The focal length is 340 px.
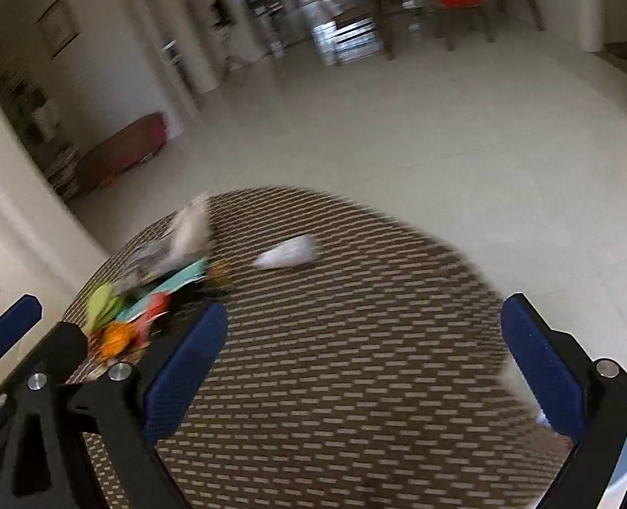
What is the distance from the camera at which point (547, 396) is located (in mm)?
74

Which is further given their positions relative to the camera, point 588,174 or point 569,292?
point 588,174

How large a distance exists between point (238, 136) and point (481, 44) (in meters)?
2.129

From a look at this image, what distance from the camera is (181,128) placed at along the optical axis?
10.124 ft

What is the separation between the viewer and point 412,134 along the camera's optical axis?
166.0cm

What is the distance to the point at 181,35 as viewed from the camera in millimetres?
3299

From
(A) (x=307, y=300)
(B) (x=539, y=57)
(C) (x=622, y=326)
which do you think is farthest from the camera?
(B) (x=539, y=57)

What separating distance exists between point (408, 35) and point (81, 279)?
3.433 meters

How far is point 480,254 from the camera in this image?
107.3cm

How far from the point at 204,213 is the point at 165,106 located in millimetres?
3167

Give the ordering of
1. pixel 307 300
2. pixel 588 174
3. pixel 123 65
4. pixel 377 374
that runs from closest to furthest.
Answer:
pixel 377 374 → pixel 307 300 → pixel 588 174 → pixel 123 65

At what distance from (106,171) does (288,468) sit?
3582 mm

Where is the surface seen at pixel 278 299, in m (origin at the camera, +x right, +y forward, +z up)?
(-0.033, 0.319, -0.042)

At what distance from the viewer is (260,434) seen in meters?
0.242

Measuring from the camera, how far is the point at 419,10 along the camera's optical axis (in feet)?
10.503

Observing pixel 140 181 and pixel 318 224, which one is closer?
pixel 318 224

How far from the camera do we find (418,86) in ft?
6.543

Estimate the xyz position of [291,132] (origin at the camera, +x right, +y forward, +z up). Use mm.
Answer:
(-163, 2181, 807)

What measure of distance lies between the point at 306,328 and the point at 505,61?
250.0cm

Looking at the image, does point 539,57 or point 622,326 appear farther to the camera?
point 539,57

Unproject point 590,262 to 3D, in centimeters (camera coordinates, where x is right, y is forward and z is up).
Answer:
(89.8, 85.1, -6.1)

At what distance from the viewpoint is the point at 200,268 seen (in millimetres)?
333

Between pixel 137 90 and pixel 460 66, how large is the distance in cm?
293.9
